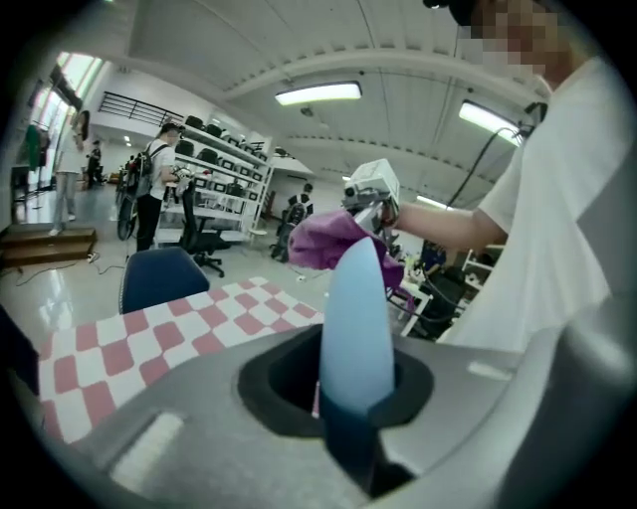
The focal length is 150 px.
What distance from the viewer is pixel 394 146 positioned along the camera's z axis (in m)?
2.588

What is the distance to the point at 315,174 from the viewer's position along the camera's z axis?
4703 millimetres

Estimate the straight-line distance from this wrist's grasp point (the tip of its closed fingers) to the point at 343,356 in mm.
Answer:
38

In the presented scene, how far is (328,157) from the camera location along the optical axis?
394.5 cm

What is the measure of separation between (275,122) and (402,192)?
13.634 feet

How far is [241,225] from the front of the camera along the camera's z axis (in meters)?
3.400

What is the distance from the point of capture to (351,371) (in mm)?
66

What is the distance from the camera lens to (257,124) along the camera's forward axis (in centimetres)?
267.3

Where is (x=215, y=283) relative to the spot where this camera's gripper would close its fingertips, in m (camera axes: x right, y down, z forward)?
(-1.421, 0.335, 1.516)

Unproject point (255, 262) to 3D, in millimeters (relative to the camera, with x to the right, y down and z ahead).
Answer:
(-1352, 185, 2653)

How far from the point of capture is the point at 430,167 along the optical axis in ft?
8.797

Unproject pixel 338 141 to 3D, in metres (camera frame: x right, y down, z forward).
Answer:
(0.259, -2.632, 3.080)

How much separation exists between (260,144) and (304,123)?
1524 mm

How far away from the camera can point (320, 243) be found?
199 mm

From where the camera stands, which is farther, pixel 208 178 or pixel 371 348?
pixel 208 178

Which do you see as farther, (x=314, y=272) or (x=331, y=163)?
(x=331, y=163)

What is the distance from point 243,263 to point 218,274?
2.029 ft

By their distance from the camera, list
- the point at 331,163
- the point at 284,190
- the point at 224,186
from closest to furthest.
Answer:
the point at 224,186, the point at 331,163, the point at 284,190

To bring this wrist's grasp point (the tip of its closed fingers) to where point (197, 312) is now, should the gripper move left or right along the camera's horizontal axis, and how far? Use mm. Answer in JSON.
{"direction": "left", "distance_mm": 400}

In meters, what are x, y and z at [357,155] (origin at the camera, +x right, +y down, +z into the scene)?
(0.747, -2.444, 3.356)

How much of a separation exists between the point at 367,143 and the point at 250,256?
344.4cm

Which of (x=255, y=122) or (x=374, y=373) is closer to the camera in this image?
(x=374, y=373)

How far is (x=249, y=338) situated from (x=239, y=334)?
3.1 centimetres

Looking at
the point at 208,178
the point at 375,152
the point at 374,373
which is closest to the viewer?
the point at 374,373

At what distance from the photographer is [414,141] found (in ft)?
7.098

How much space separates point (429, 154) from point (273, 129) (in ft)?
11.948

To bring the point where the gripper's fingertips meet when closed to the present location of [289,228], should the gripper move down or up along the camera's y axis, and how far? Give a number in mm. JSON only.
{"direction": "up", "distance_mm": 519}
